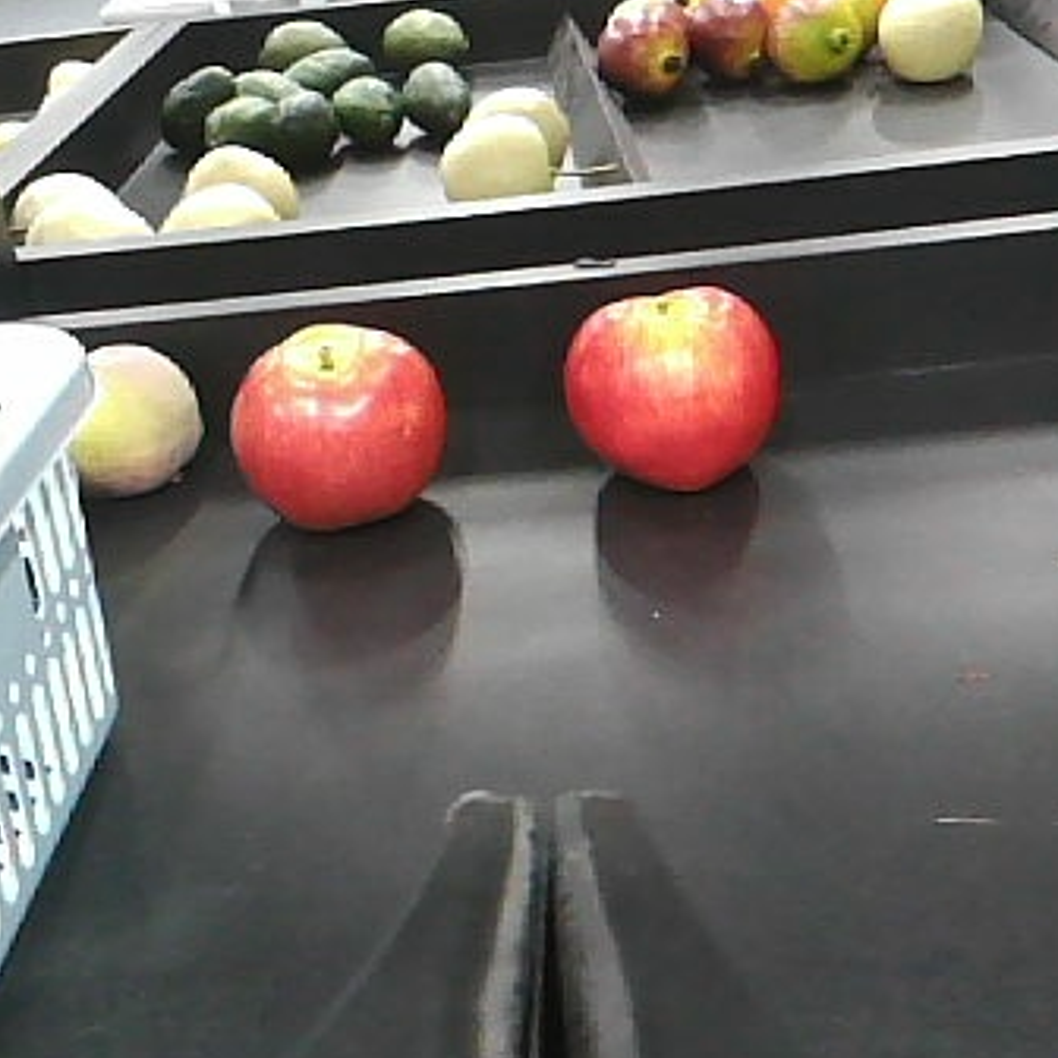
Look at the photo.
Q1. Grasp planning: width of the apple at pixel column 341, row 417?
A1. About 9.7 centimeters, judging by the image.

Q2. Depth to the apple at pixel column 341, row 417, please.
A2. About 68.5 centimeters.

